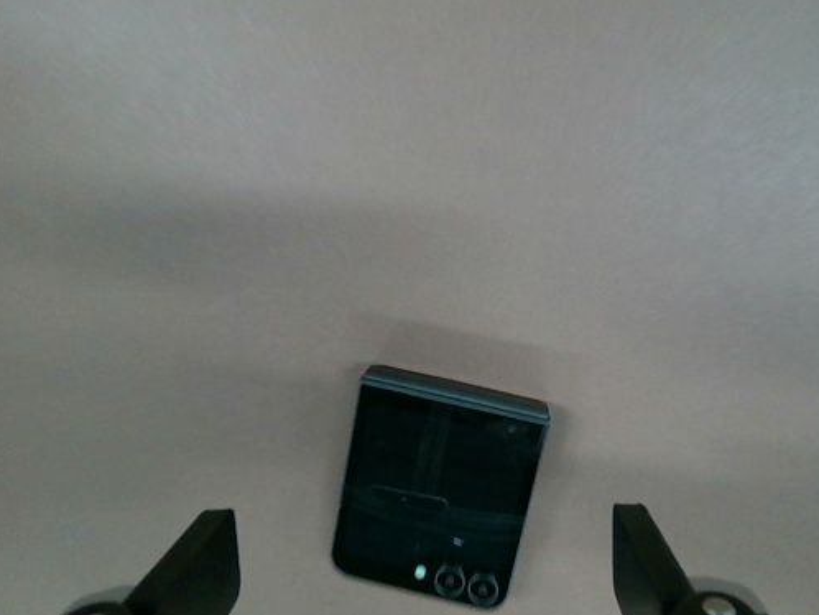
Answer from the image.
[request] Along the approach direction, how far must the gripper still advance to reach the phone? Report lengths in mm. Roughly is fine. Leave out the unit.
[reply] 73
